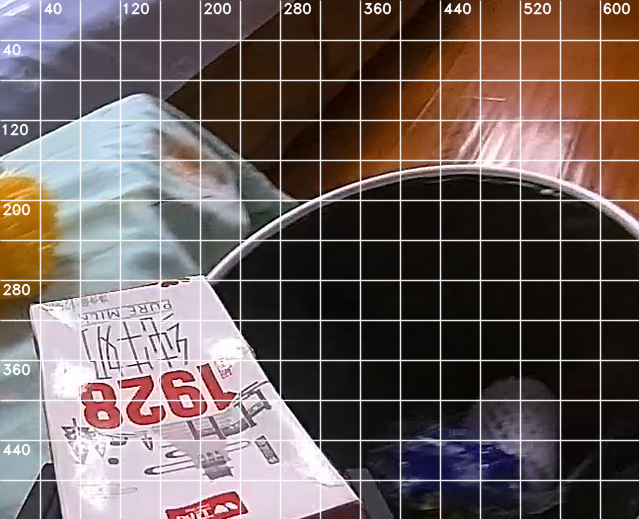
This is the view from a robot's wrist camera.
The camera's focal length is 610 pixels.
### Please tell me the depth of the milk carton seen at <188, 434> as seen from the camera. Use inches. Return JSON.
{"estimate_in": 3.9}

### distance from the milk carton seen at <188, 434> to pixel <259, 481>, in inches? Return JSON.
{"estimate_in": 0.6}

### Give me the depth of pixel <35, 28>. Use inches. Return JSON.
{"estimate_in": 27.6}

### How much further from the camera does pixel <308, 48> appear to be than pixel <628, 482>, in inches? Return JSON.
{"estimate_in": 38.1}

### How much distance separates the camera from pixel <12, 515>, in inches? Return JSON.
{"estimate_in": 6.8}

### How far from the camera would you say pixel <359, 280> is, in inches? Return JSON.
{"estimate_in": 11.7}

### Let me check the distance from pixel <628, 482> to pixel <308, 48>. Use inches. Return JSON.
{"estimate_in": 43.0}

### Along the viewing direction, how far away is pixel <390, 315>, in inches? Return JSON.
{"estimate_in": 12.1}

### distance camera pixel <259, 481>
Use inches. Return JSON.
{"estimate_in": 3.6}

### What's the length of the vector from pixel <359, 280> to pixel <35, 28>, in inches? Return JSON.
{"estimate_in": 25.3}

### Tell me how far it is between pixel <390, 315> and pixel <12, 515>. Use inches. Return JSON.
{"estimate_in": 7.9}

